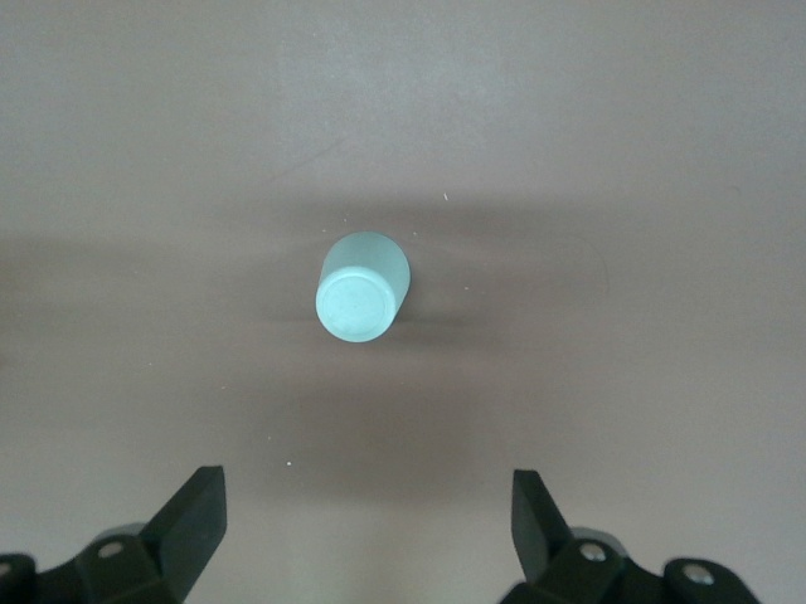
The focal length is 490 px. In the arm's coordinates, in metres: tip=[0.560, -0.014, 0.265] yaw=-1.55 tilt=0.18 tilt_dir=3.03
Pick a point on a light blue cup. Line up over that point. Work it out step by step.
Light blue cup: pixel (365, 279)
Going straight down, the gripper lands at: (393, 311)
Gap right in the image ≈ -0.018 m
Gap up in the image ≈ 0.024 m
Image right, in the arm's axes = (cos(yaw), sin(yaw)) = (cos(-1.55), sin(-1.55)) = (0.021, -1.000)
Image up, in the arm's axes = (-sin(yaw), cos(yaw)) = (1.000, 0.021)
Move = gap right * image right + gap up * image up = -0.018 * (0.021, -1.000) + 0.024 * (1.000, 0.021) = (0.024, 0.019) m
Target = tip + move = (0.560, -0.014) + (0.024, 0.019) = (0.584, 0.005) m
Distance to move = sqrt(0.024^2 + 0.019^2) = 0.031 m
Lined up before moving (within 0.02 m)? 0.031 >= 0.02, so no
